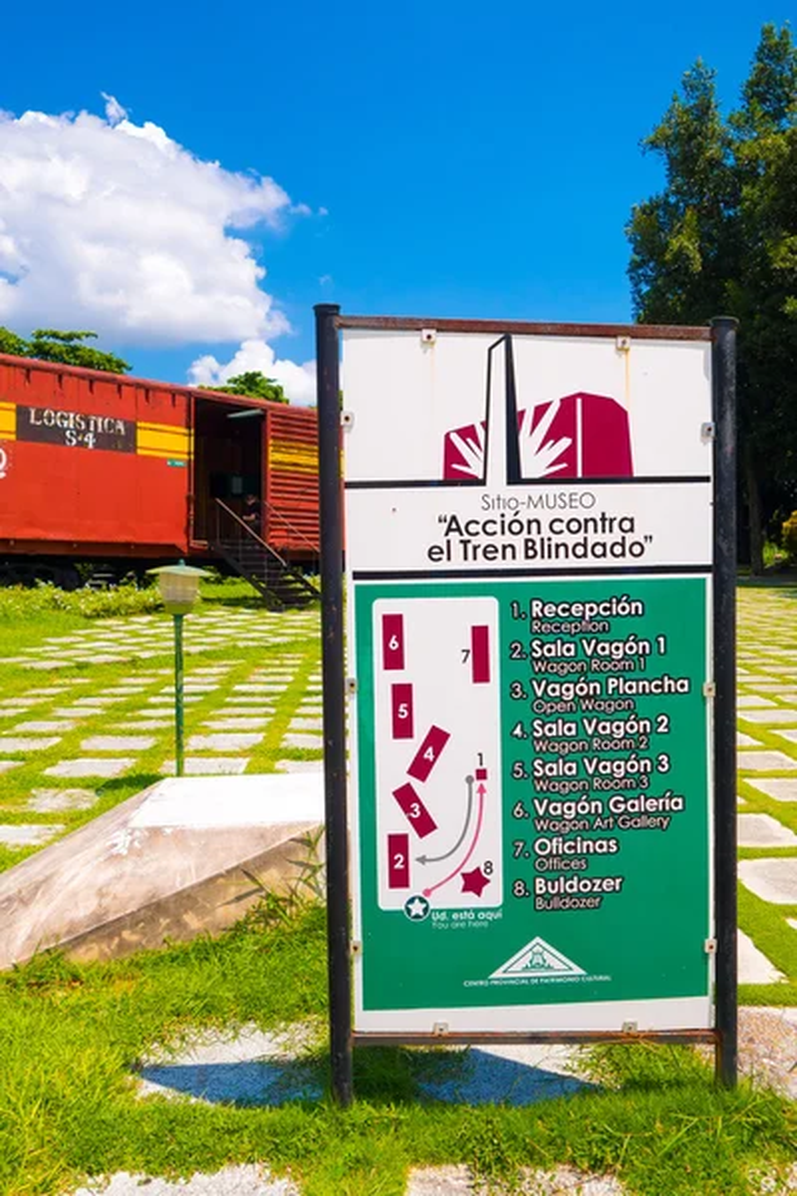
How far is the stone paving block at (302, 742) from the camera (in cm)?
640.4
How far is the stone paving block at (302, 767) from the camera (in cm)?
566.0
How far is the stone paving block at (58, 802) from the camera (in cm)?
493.0
